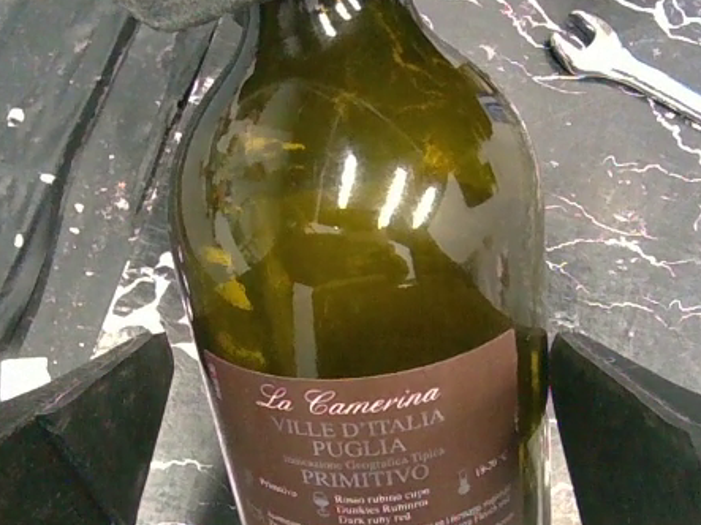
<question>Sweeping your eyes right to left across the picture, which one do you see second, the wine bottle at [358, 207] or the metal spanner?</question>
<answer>the wine bottle</answer>
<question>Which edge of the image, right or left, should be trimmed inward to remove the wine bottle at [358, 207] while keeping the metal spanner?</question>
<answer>left</answer>
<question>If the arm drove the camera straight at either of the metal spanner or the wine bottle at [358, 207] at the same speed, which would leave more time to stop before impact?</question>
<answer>the metal spanner</answer>
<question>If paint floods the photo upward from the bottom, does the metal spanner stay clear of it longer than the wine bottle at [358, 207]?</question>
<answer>yes</answer>
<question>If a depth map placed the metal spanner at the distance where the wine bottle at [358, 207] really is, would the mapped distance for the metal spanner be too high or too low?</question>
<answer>too low</answer>
